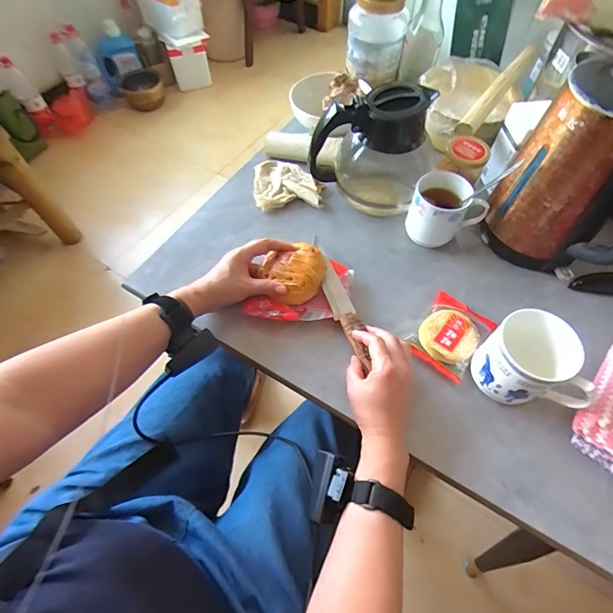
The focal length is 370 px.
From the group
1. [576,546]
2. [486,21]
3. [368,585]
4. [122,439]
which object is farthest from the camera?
[486,21]

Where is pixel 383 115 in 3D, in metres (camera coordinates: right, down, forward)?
(0.104, -0.256, 0.501)

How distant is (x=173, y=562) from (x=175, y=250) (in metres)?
0.397

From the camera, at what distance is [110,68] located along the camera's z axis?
147.2cm

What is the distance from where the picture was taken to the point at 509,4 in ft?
2.209

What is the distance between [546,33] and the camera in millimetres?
654

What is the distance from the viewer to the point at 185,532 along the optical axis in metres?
0.436

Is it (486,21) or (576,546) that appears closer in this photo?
(576,546)

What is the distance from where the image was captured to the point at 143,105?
5.071ft

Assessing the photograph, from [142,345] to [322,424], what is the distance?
0.290 meters

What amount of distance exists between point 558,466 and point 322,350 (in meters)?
0.307

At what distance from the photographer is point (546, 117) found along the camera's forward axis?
0.447 m

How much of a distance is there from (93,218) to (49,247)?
0.333 metres

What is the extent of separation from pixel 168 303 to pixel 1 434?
200 mm

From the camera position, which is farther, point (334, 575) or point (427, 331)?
point (427, 331)

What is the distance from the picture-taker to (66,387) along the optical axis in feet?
1.217

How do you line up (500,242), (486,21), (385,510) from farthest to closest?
(486,21) → (500,242) → (385,510)

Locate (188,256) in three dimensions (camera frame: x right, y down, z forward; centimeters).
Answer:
(-18.0, -7.7, 57.2)

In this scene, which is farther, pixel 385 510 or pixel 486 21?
pixel 486 21

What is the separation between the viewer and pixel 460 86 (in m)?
0.651

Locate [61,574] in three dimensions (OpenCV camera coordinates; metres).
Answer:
(-0.221, 0.242, 0.336)

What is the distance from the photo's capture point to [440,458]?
43.8cm

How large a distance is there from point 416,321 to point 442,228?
0.137m
